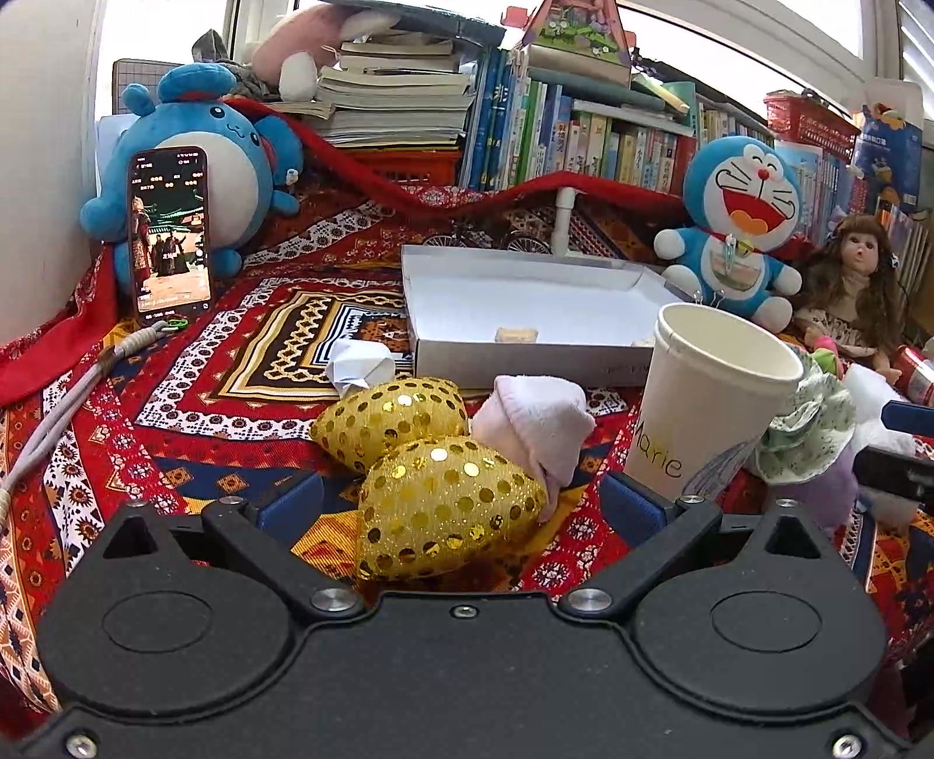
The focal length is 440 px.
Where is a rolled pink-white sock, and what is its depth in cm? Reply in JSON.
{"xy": [540, 424], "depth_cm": 18.7}
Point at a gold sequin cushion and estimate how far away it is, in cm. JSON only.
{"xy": [447, 505], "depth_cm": 15.5}
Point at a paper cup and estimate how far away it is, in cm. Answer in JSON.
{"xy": [701, 403], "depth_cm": 15.9}
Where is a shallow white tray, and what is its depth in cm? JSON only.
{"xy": [514, 359], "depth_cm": 27.2}
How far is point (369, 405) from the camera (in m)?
0.20
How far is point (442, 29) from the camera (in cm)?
42.5
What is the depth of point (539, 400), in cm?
19.5
